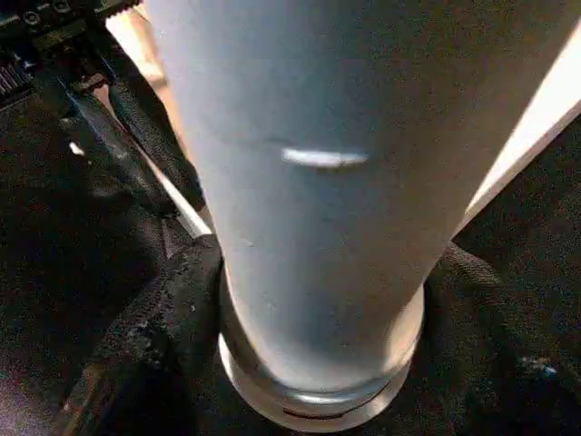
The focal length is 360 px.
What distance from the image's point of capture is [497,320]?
0.071 meters

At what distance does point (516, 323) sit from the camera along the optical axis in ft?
0.225

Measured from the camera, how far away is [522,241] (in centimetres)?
17.0

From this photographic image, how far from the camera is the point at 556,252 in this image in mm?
166

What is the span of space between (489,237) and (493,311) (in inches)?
4.43

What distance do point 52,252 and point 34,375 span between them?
0.054 m

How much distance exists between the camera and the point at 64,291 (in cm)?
15.2

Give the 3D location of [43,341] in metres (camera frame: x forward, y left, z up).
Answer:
(0.140, 0.098, -0.048)

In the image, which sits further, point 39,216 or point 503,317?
point 39,216

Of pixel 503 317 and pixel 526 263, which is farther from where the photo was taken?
pixel 526 263

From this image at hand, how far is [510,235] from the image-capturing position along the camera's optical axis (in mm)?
171

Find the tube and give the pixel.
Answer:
(318, 183)

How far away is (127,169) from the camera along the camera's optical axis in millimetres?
175

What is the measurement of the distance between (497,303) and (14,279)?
0.181m

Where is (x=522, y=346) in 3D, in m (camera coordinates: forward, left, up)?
(0.065, -0.042, -0.023)

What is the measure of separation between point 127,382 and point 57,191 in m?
0.155

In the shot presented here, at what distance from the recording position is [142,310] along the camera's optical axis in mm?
76
